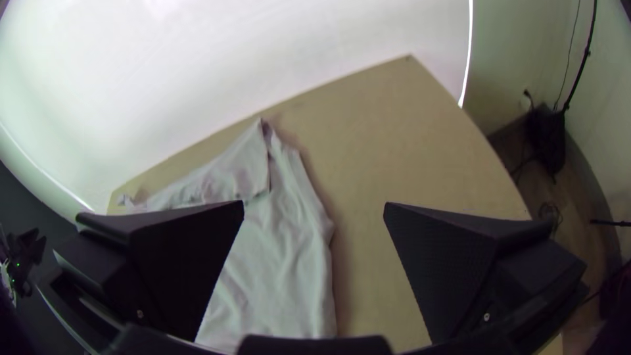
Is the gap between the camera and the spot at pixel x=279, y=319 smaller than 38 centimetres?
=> yes
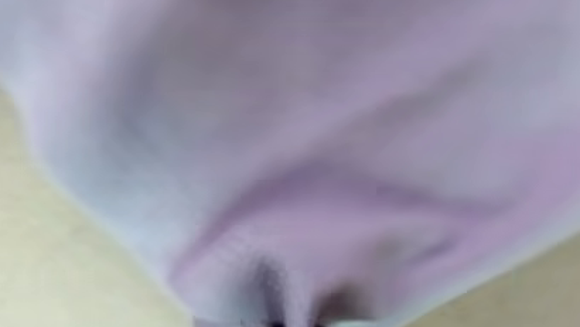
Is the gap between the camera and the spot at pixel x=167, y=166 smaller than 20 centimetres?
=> yes
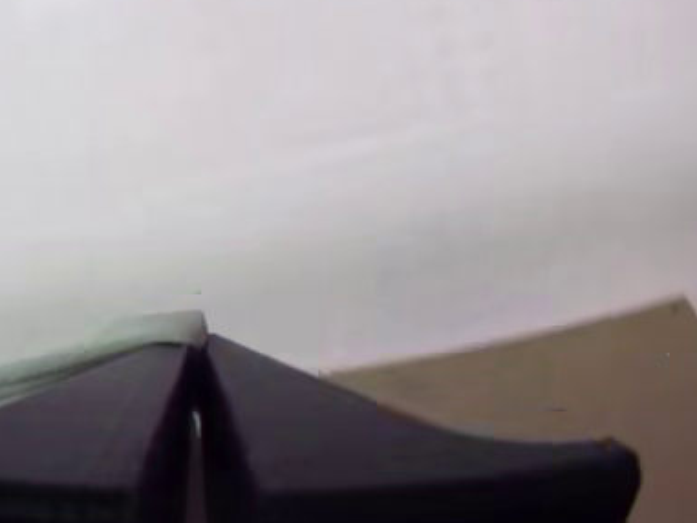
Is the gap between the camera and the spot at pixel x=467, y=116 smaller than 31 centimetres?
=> no
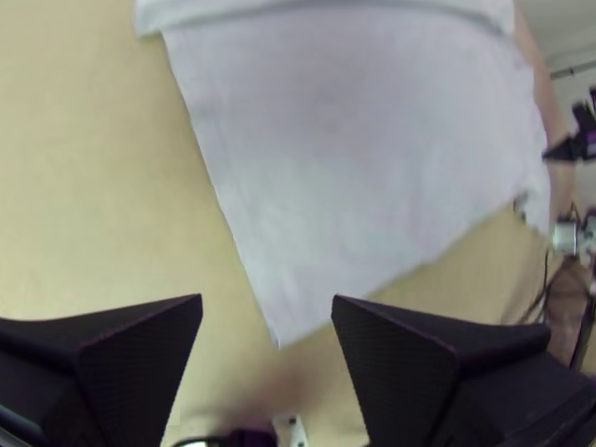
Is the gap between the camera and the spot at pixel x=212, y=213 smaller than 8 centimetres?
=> no
